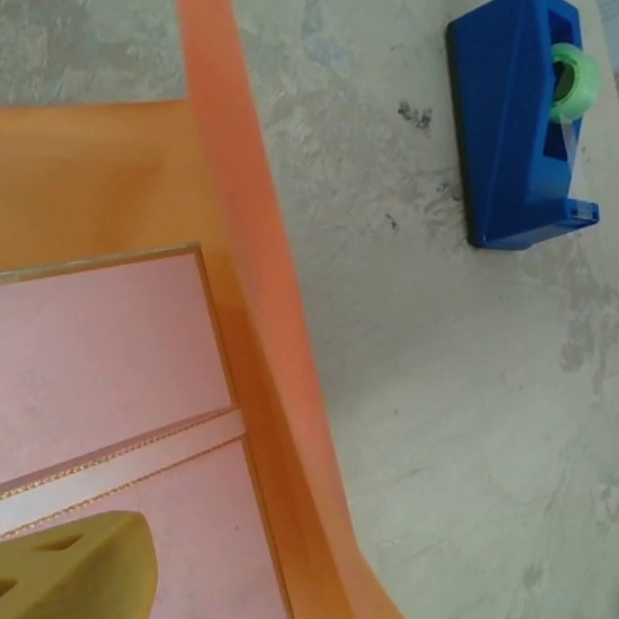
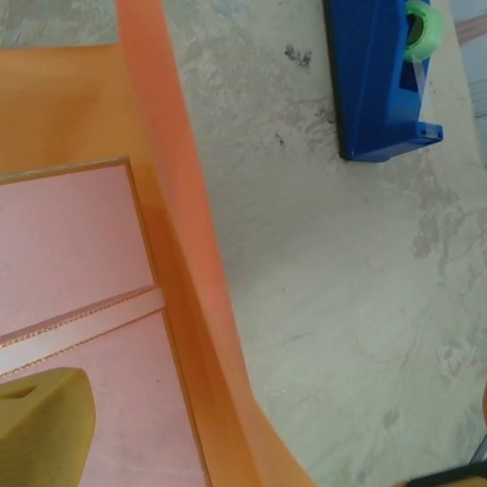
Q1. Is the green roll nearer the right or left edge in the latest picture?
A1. right

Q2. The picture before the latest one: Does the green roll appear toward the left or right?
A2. right

